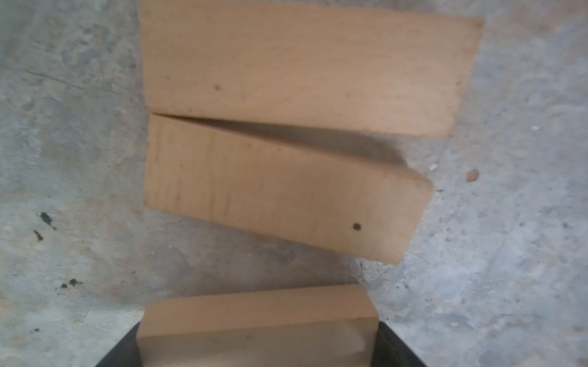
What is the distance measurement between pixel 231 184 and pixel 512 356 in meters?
0.128

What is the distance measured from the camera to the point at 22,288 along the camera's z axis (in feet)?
0.306

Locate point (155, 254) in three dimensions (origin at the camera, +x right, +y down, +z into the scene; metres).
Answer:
(-0.051, 0.024, 0.092)

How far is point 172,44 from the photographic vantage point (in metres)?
0.058

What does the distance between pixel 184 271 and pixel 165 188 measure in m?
0.040

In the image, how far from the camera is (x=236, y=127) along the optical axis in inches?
2.78

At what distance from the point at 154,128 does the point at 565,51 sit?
10.7 cm

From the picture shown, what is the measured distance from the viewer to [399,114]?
68 millimetres

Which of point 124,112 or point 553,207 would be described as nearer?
point 124,112

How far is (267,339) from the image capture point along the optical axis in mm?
83

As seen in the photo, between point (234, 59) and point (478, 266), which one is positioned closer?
point (234, 59)

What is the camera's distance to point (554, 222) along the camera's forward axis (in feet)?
0.321

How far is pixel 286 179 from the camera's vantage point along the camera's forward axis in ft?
0.234

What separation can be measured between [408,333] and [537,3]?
0.104 m

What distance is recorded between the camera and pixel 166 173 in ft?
0.222

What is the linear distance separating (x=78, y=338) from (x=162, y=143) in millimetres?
101

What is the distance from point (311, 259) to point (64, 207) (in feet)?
0.292

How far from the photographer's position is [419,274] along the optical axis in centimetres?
10.2

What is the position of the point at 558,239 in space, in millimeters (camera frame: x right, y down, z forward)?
(84, 17, 100)

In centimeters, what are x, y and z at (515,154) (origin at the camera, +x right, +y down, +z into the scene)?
(6.4, -0.8, 8.9)

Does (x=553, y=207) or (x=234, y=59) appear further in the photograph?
(x=553, y=207)
